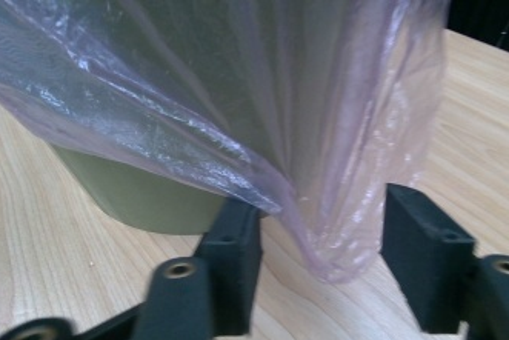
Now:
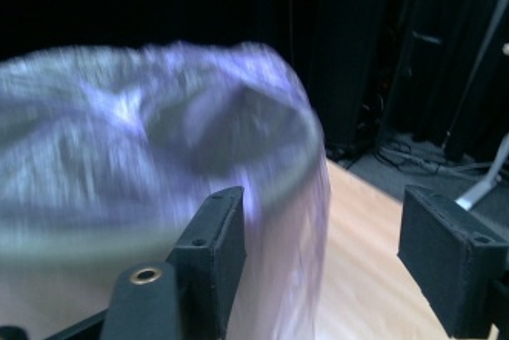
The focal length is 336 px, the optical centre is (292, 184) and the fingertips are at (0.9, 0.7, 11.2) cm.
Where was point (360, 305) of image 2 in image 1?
[451, 133]
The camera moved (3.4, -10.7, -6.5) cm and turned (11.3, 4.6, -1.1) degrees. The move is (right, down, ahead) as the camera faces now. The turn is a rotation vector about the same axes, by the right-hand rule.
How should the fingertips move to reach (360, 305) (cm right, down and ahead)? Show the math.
Match in image 1: (451, 133)
Lens distortion: small
Without the rotation = (451, 133) rotated by (-11.3, -4.6, 1.1) degrees = (418, 203)
Shift in y = 203 − 305 = -102 px
Pixels from centre = 203 − 184 = 19 px
Depth = (focal length × move down − pixels from centre × move ahead) / shift = (336 × (-10.7) − 19 × (-6.5)) / (-102) = (-3595.2 − (-123.5)) / (-102) = -3471.7 / (-102) = 34.0 cm
Right of the camera = (x − centre x) × depth / focal length = (360 − 292) × 34.0 / 336 = 6.9 cm
Down from the camera = (y − centre y) × depth / focal length = (305 − 184) × 34.0 / 336 = 12.2 cm
Offset = (right, down, depth) − fingertips = (6.9, 12.2, 34.0) − (0.9, 0.7, 11.2) = (6.0, 11.5, 22.8) cm
If I closed now, would that point be between the fingertips? no
